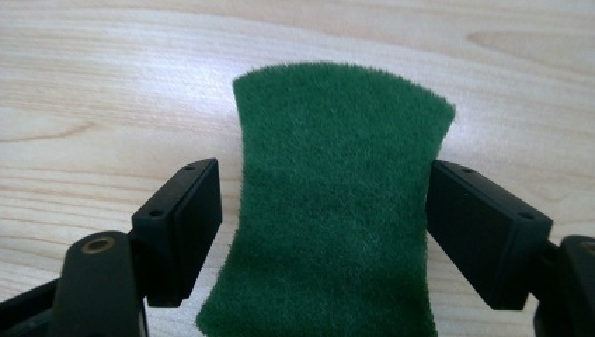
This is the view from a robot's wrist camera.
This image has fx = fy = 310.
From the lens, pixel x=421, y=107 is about 3.8 in away.
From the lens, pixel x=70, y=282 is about 2.0 in away.
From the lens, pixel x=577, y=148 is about 4.9 in away.
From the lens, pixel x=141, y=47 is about 5.2 in away.
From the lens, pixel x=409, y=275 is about 3.7 in away.
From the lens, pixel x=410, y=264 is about 3.7 in away.
